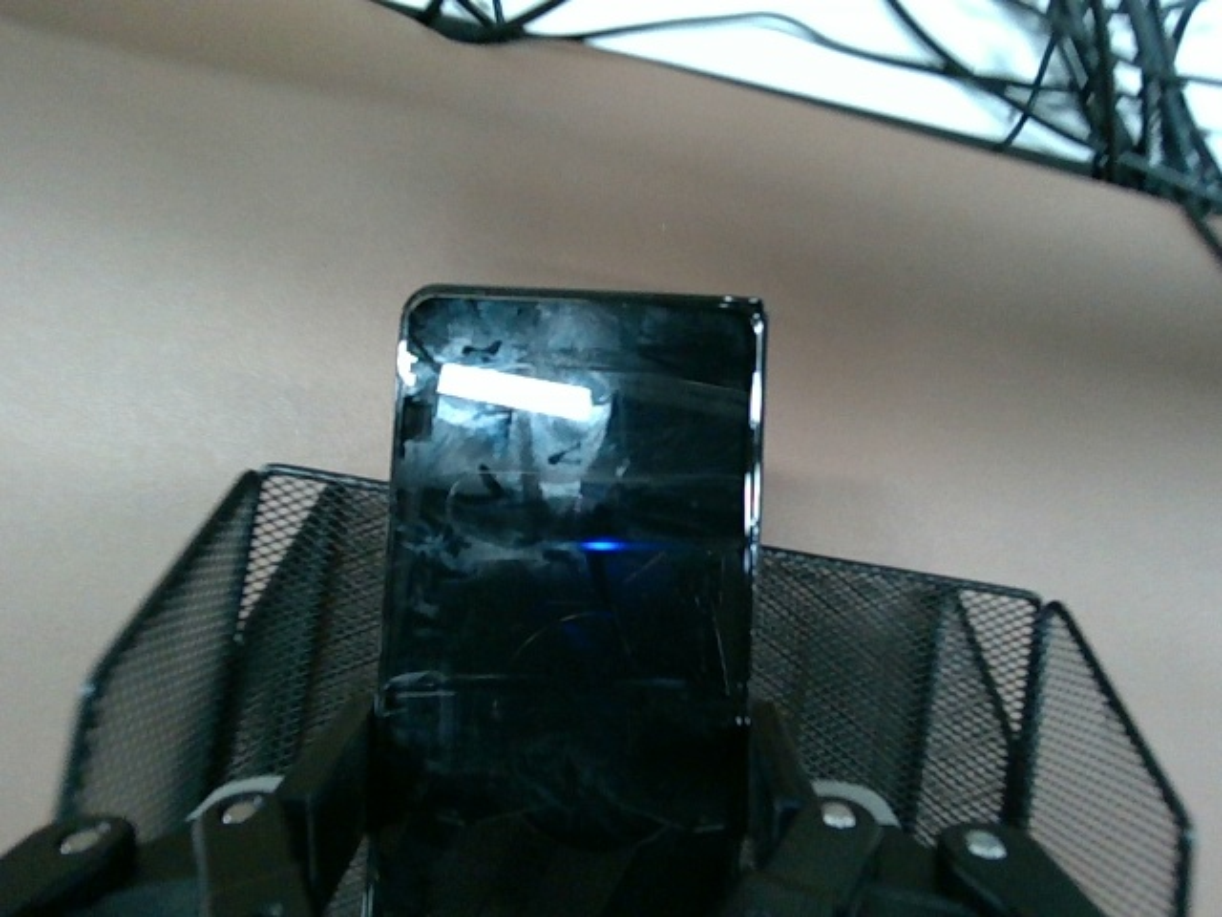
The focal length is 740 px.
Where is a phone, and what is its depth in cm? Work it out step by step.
Position in the image: (579, 430)
Endpoints: (559, 859), (581, 290)
Apparent size = √((581 − 559)² + (859 − 290)²) = 569 px
Physical size ≈ 11.0 cm
Distance = focal length × physical size ÷ apparent size = 740 × 11.0 ÷ 569 = 14.3 cm
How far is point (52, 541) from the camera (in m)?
0.264
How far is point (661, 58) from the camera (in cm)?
30.2
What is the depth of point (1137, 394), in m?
0.312
